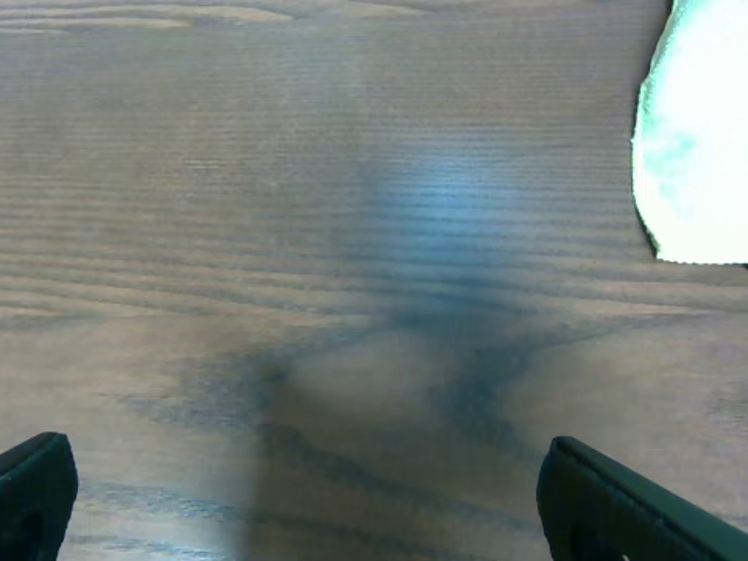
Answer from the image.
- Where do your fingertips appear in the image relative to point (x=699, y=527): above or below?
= above
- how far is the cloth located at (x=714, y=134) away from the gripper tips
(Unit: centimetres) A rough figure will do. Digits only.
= 24
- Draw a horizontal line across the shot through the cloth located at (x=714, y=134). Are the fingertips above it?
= no
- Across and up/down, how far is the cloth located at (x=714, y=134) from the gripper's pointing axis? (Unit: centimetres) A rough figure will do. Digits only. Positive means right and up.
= [18, 3]
